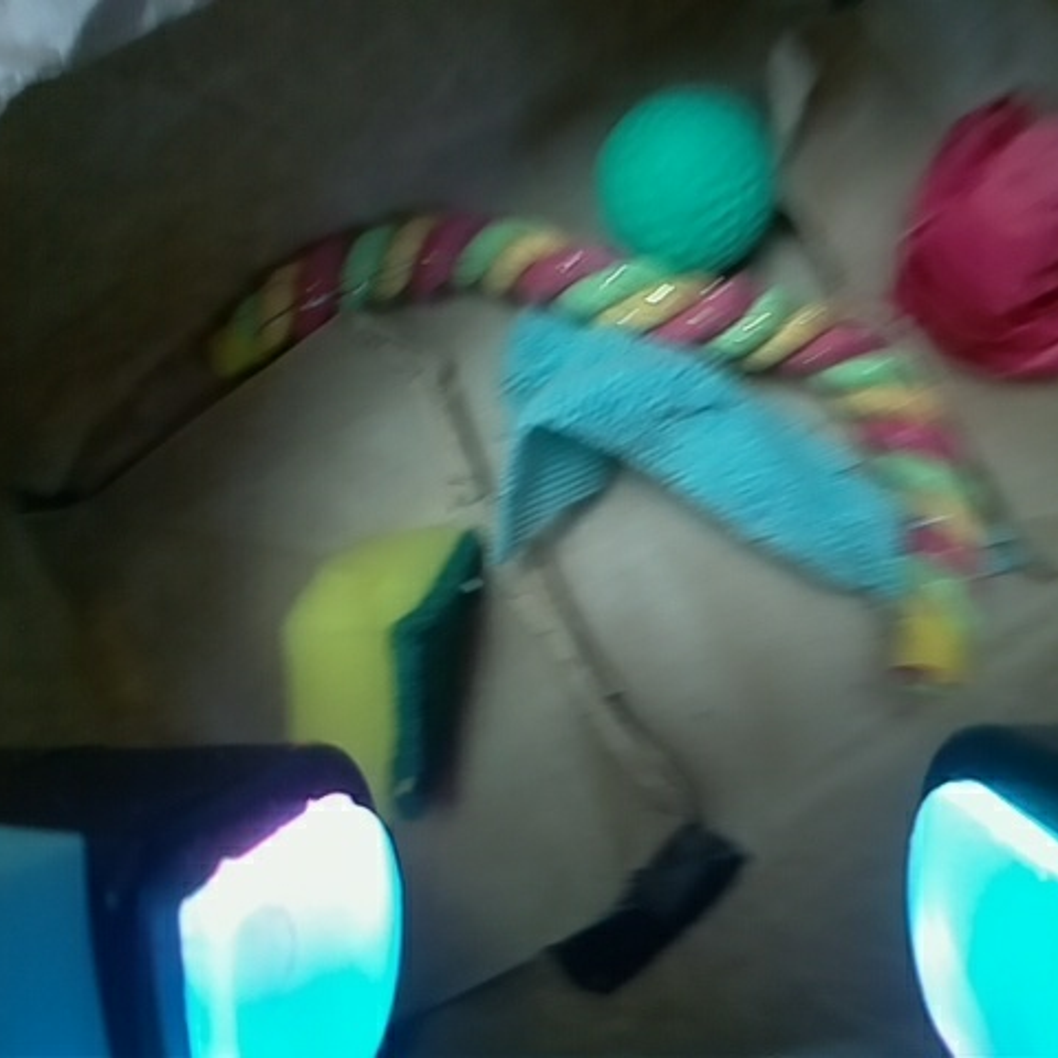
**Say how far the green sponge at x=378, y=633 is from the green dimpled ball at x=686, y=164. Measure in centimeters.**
About 11.4 centimeters.

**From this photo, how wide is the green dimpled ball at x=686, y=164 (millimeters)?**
Just about 39 millimeters.

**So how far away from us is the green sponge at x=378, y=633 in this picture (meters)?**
It's roughly 0.141 meters from the lens.

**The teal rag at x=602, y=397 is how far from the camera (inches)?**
Looks like 5.7 inches.

